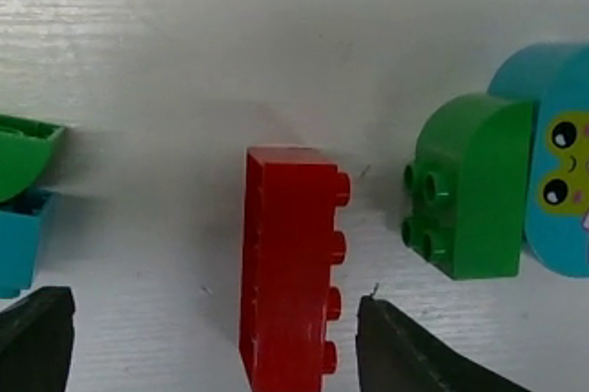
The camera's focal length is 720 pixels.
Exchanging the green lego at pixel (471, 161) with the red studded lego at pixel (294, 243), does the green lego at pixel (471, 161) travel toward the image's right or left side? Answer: left
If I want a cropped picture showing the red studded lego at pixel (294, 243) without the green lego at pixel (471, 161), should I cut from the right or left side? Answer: right
